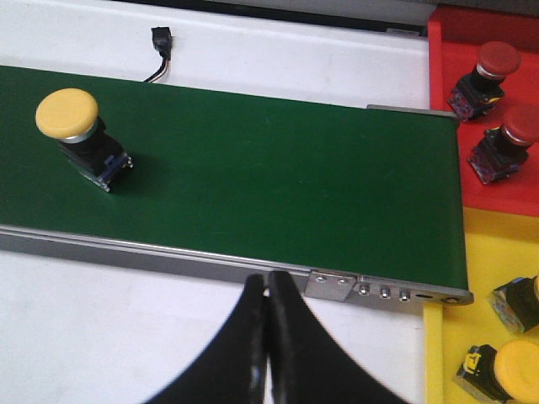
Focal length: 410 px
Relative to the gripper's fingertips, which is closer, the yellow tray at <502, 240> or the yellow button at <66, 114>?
yellow button

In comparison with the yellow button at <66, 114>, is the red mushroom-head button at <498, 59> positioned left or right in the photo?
right

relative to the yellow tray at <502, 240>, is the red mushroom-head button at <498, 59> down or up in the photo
up

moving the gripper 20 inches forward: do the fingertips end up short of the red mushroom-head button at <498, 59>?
No

